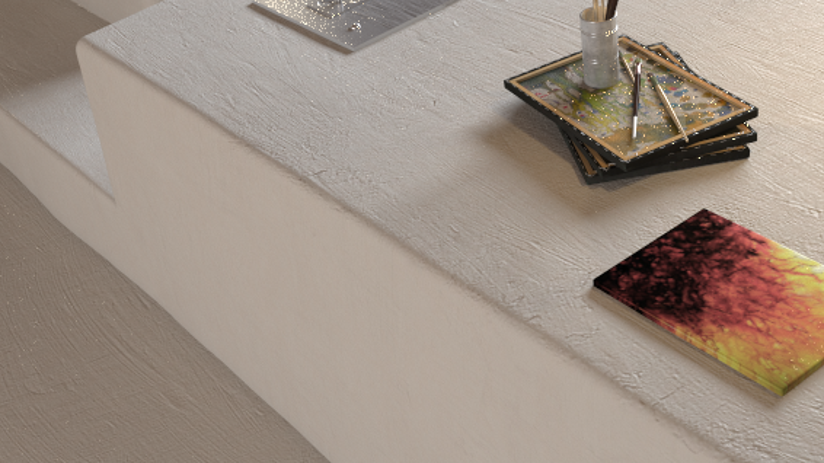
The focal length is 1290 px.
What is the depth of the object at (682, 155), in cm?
175.8
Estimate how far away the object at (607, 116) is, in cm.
175.6
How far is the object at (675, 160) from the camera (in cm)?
176.3
